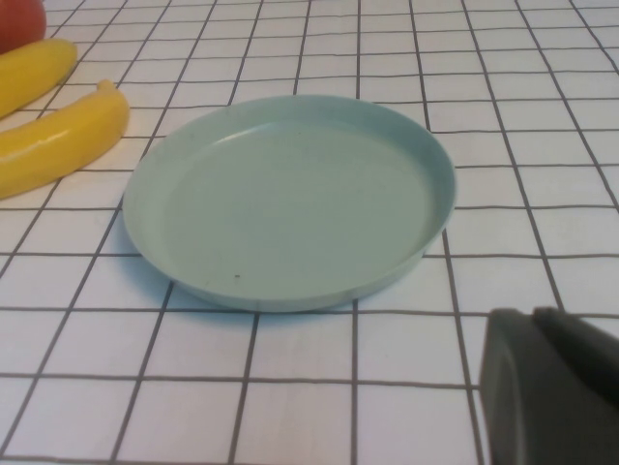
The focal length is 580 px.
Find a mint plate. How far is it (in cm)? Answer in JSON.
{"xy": [289, 194], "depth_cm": 37.5}
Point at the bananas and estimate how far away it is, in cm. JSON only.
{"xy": [59, 135], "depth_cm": 39.2}
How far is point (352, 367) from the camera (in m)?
0.279
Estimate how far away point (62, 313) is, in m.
0.319
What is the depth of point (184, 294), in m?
0.324
